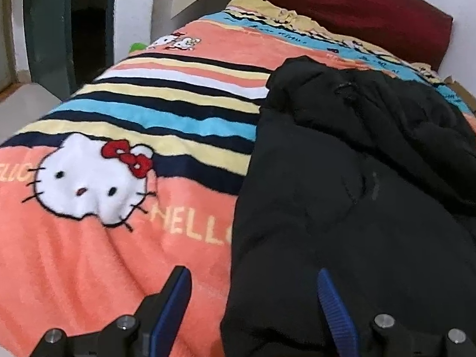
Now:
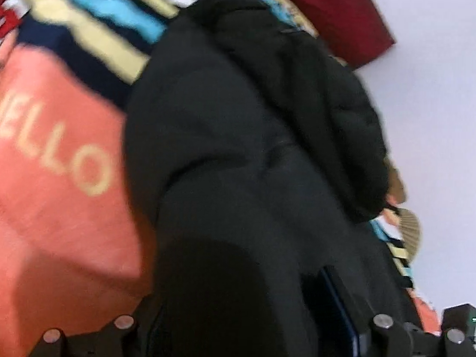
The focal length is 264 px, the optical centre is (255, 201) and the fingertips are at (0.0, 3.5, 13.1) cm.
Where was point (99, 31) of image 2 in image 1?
[211, 147]
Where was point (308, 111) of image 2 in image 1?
[389, 140]
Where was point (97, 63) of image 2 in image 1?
[220, 171]
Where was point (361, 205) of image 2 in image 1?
[467, 198]
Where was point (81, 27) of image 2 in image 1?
[197, 151]
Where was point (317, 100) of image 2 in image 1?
[393, 125]
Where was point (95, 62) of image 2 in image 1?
[219, 170]
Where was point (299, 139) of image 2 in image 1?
[392, 165]
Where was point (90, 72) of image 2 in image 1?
[217, 180]
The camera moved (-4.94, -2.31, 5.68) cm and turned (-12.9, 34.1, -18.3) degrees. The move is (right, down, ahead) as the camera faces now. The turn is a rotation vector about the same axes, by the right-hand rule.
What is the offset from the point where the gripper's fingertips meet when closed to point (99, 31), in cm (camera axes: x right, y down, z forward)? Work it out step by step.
Match in image 1: (211, 147)
Lens distortion: too large to triangulate
Estimated depth ~ 15.9 cm
Right of the camera ~ -13.3 cm
Down from the camera ~ -14.5 cm
Offset = (right, down, depth) - fingertips = (-13.3, -14.5, 15.9) - (0.0, 3.5, 13.1) = (-13.3, -18.0, 2.8) cm
Is that point where the fingertips would close? no
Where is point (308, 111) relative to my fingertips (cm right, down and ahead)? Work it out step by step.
Match in image 1: (389, 140)
Lens distortion: too large to triangulate
Estimated depth ~ 27.9 cm
Right of the camera ~ 5.9 cm
Down from the camera ~ -10.1 cm
Offset = (right, down, depth) - fingertips = (5.9, -10.1, 27.9) - (0.0, 3.5, 13.1) = (5.9, -13.6, 14.8) cm
Is that point where the fingertips would close? no
